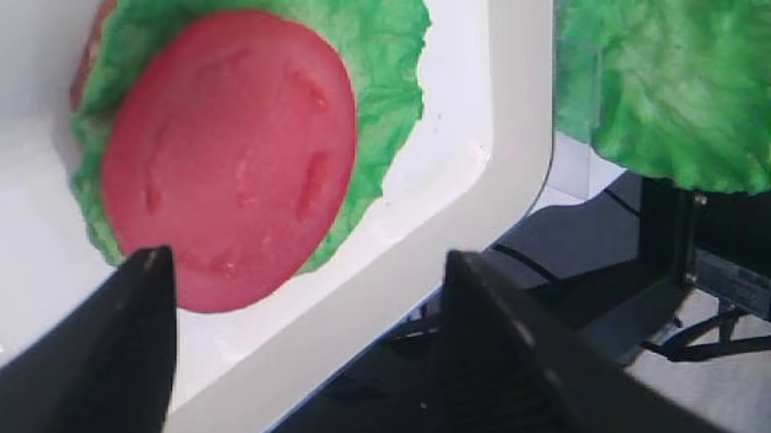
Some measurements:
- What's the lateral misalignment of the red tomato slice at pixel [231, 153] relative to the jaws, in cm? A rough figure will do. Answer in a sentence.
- Lining my fingers up with the red tomato slice at pixel [231, 153] takes a sideways move of 2 centimeters to the left.
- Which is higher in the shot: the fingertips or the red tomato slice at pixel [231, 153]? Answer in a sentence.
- In the shot, the red tomato slice at pixel [231, 153] appears higher than the fingertips.
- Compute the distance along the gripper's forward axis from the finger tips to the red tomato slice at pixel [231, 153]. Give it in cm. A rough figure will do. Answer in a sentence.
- To be level with the red tomato slice at pixel [231, 153], the gripper must still advance 5 centimeters.
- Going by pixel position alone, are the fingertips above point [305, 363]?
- Yes.
